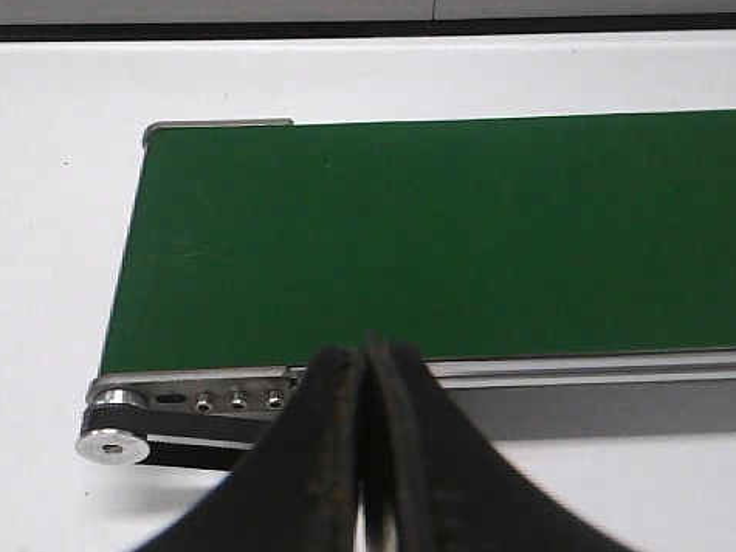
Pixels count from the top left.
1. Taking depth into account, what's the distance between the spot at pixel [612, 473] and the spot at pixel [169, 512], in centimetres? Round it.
around 20 cm
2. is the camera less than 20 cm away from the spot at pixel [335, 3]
nope
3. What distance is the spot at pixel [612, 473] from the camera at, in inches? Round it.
around 14 in
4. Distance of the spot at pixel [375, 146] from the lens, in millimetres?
around 398 mm
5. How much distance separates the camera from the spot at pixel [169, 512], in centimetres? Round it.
around 35 cm
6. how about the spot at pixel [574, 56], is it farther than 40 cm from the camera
yep
